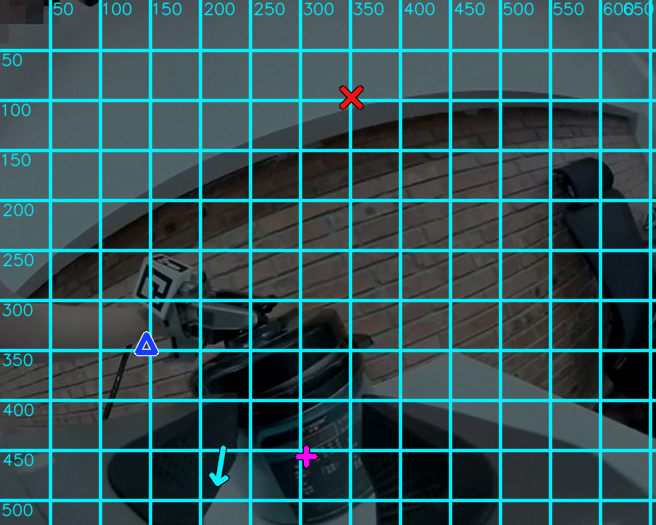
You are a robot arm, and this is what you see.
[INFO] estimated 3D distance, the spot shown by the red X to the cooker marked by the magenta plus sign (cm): 70.6
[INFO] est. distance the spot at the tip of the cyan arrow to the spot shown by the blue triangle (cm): 71.3
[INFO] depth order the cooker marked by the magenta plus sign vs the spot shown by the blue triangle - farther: spot shown by the blue triangle
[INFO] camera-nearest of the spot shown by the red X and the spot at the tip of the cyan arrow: spot at the tip of the cyan arrow
